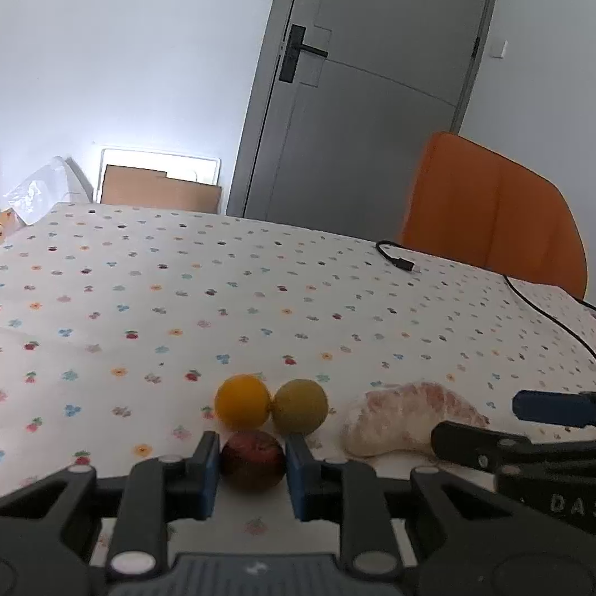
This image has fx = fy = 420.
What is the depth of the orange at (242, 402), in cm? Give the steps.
True size ≈ 2.4 cm
Edges: (214, 402), (270, 402)
Size in the image = 270 - 214 = 56 px
Distance from the camera = focal length × true size / size in the image = 420 × 2.4 / 56 = 18.0 cm
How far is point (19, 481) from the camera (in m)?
0.14
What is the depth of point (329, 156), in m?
1.49
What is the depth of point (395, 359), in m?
0.26
